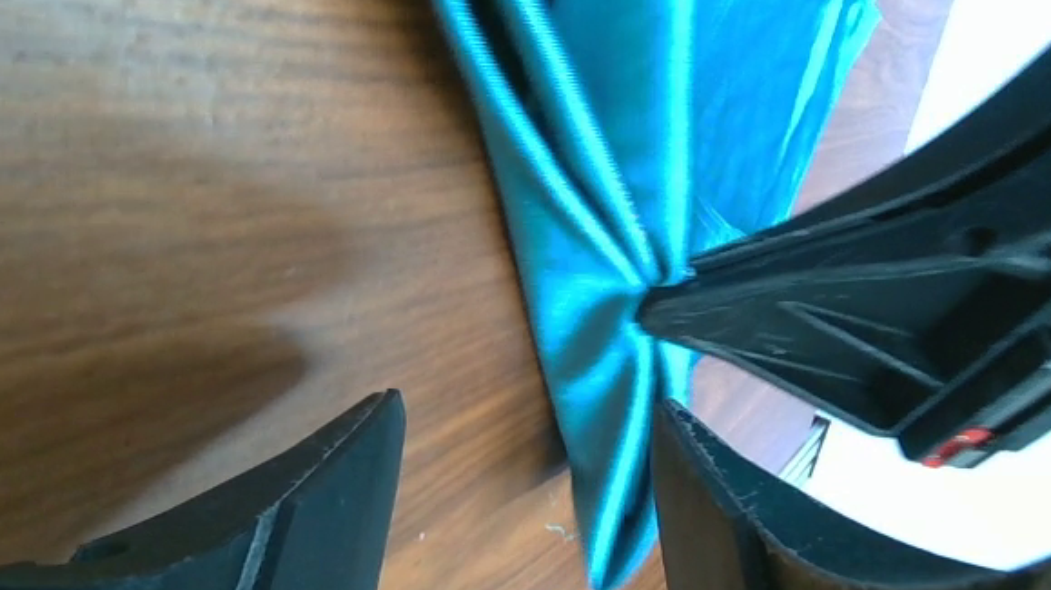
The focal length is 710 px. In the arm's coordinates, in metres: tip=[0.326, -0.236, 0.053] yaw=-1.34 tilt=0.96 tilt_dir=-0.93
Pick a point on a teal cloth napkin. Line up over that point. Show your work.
Teal cloth napkin: pixel (658, 15)
Going straight down, the gripper lands at: (386, 340)
Error right in the image ≈ 0.043 m
Error up in the image ≈ 0.073 m
Image right, in the arm's axes = (cos(yaw), sin(yaw)) = (cos(-1.34), sin(-1.34)) = (0.229, -0.973)
Image up, in the arm's axes = (-sin(yaw), cos(yaw)) = (0.973, 0.229)
Move = error right · image right + error up · image up = 0.043 · (0.229, -0.973) + 0.073 · (0.973, 0.229) = (0.081, -0.025) m
New position = tip + move = (0.326, -0.236) + (0.081, -0.025) = (0.407, -0.261) m
Distance to move = √(0.081² + (-0.025)²) = 0.085 m
Lined up to begin with (within 0.02 m)? 0.085 ≥ 0.02, so no
